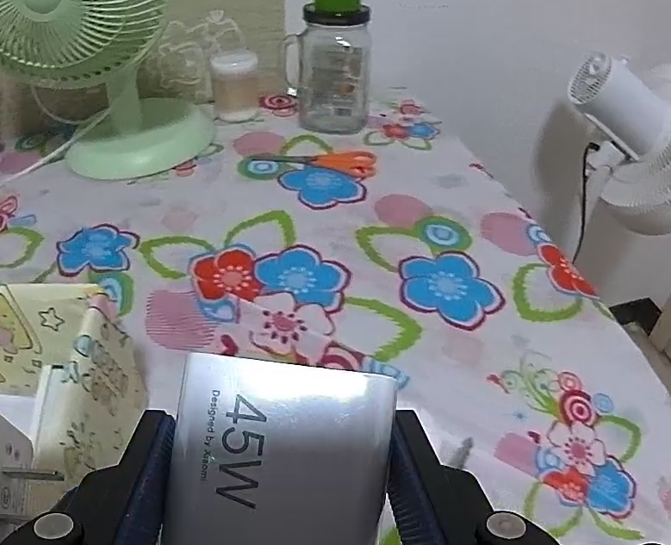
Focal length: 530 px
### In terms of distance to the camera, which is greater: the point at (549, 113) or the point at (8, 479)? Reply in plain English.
The point at (549, 113) is deeper.

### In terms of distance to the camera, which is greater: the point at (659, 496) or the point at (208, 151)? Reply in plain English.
The point at (208, 151) is deeper.

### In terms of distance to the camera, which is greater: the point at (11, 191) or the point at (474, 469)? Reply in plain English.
The point at (11, 191) is deeper.

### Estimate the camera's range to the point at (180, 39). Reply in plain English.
The point at (180, 39) sits about 592mm away.

